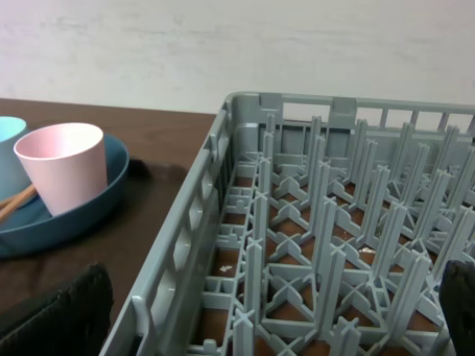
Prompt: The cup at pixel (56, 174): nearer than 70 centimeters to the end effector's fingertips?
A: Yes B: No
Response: A

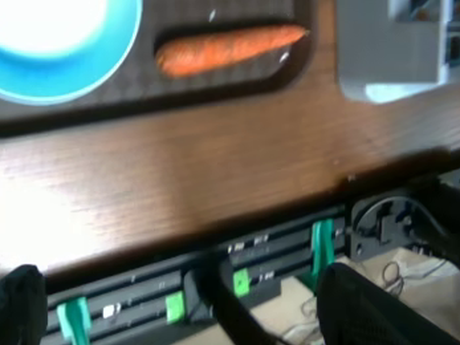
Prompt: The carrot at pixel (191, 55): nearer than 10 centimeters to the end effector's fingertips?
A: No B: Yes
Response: A

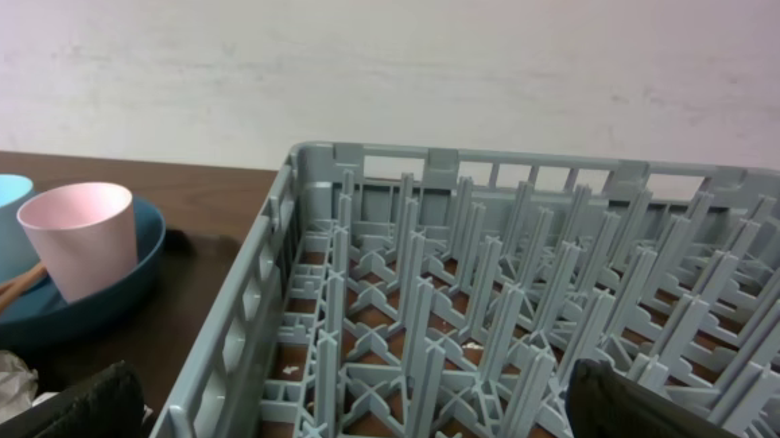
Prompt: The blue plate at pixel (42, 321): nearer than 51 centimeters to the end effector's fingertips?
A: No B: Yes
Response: B

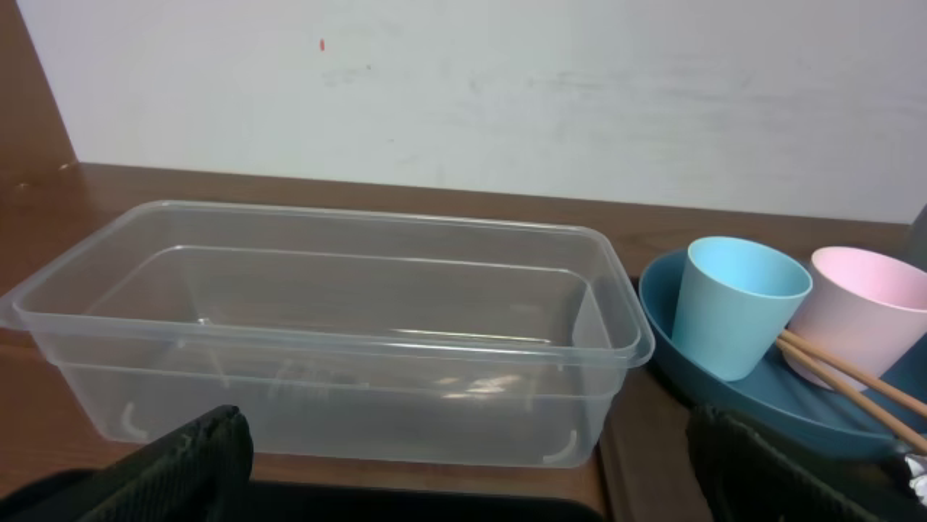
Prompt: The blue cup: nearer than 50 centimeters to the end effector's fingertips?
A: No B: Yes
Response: B

